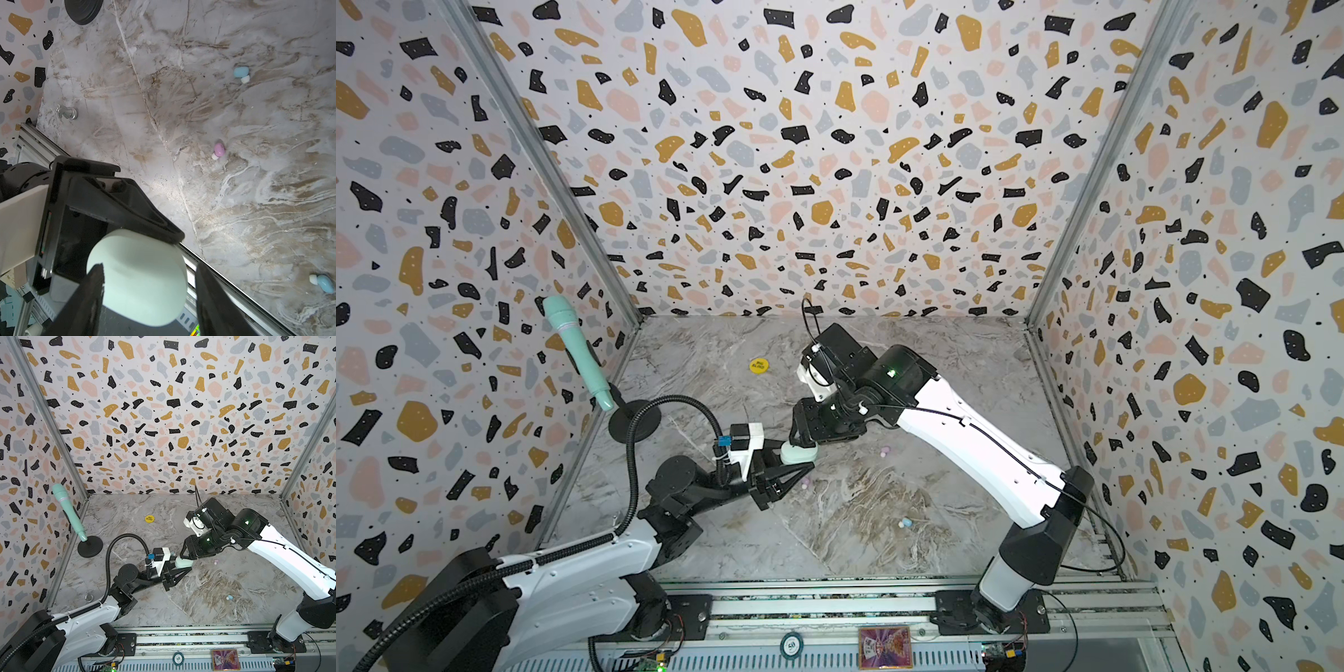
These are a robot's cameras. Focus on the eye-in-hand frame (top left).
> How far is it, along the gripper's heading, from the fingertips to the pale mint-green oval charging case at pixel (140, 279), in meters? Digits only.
0.008
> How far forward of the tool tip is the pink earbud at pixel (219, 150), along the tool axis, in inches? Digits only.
9.1
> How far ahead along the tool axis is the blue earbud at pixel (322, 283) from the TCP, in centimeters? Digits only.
10.4
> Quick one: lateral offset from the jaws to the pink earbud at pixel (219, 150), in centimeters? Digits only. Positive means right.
12.0
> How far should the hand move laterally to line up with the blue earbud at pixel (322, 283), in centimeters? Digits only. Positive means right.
24.9
